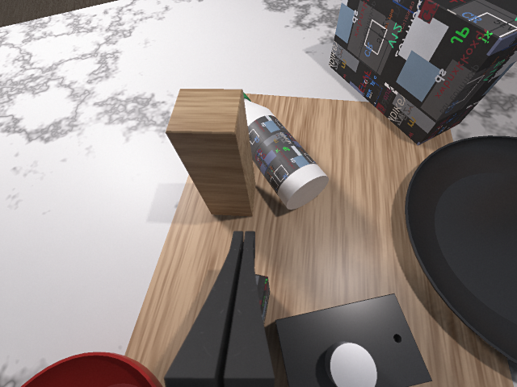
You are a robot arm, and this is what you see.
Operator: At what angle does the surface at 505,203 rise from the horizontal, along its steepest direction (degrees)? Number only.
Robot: 0
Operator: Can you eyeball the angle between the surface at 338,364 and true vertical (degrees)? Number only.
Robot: 90
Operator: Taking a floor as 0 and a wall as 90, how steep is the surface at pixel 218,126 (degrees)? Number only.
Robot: 0
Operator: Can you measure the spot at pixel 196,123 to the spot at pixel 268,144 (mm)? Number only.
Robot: 98
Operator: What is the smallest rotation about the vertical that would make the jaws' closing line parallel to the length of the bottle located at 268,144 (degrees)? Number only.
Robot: 60
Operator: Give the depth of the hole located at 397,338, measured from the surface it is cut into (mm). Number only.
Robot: 7
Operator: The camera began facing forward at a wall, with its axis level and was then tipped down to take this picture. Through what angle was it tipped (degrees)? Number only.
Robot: 62
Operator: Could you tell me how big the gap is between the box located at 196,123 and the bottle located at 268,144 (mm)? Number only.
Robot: 7
